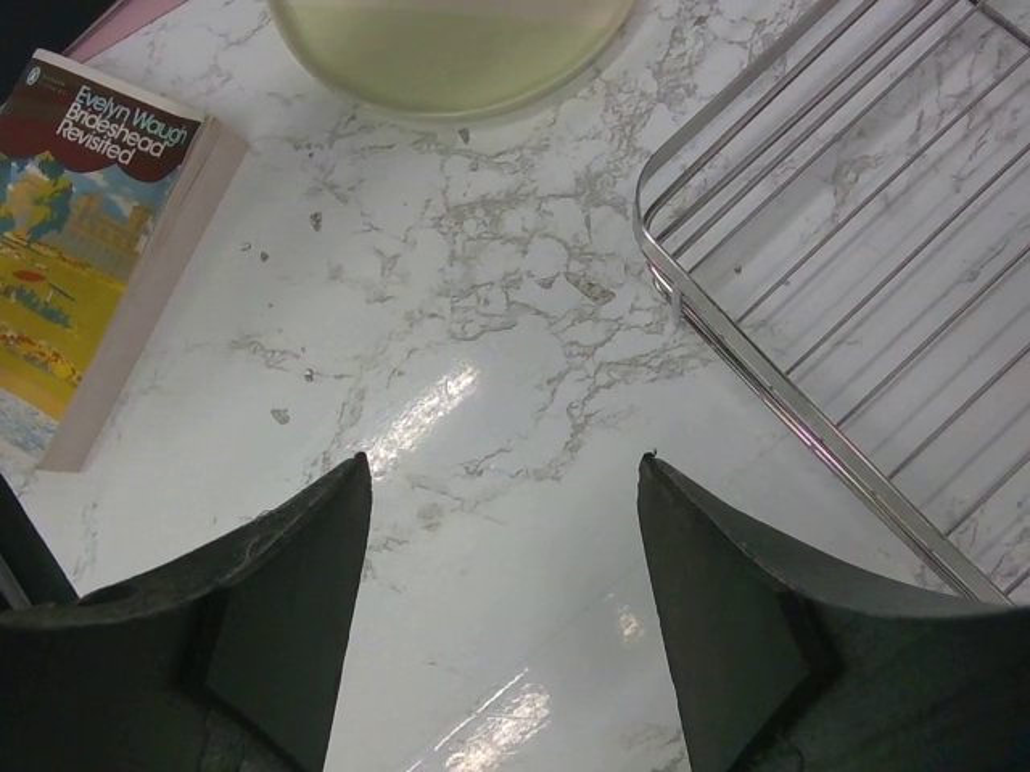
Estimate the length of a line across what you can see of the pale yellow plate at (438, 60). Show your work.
Actual span ≈ 15.7 cm
Edges: (298, 59), (593, 59)
Span in pixels = 593 - 298 = 295 px
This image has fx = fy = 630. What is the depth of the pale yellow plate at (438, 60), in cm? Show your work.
Depth = focal length * actual span / span in pixels = 630 * 15.7 / 295 = 33.5 cm
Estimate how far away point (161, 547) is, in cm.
31.8
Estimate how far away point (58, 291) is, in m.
0.318
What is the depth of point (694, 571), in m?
0.106
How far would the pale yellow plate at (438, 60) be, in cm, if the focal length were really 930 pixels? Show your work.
Depth = focal length * actual span / span in pixels = 930 * 15.7 / 295 = 49.5 cm
